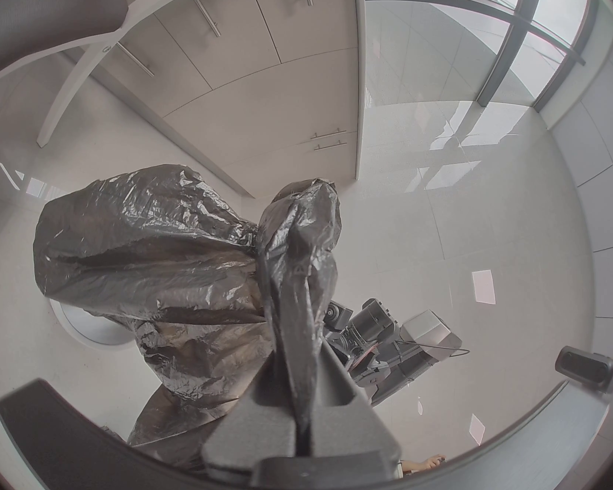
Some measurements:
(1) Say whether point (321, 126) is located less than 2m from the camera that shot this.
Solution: Yes
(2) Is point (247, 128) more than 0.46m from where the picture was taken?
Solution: Yes
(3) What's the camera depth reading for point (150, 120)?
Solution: Around 0.509m
